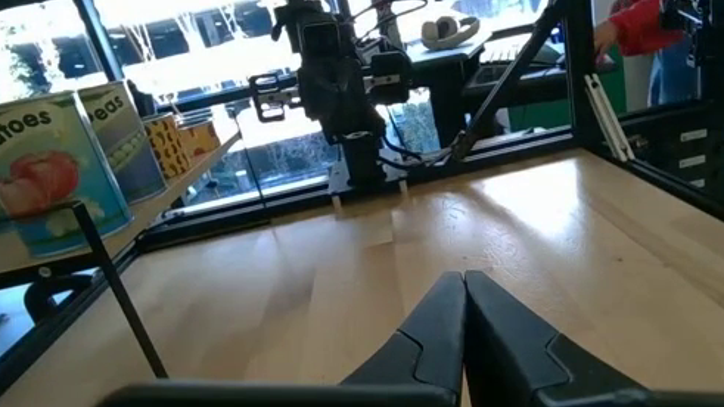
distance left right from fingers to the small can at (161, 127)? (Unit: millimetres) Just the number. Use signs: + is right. -260
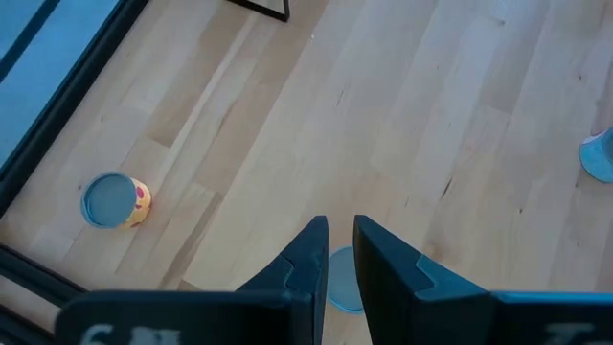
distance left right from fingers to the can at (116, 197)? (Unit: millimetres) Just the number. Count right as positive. -231
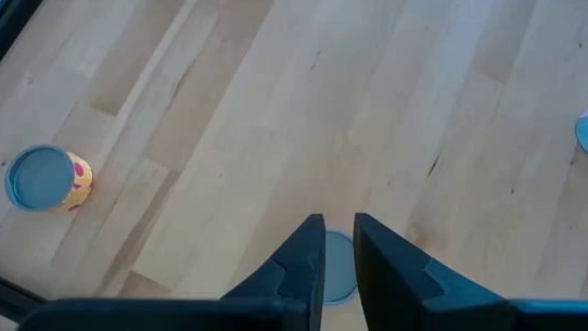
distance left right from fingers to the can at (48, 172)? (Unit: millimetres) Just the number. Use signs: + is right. -256
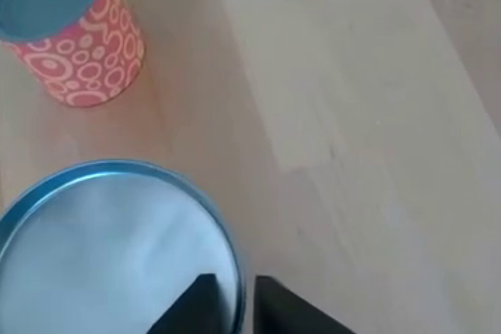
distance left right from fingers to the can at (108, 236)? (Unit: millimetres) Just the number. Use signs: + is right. -33
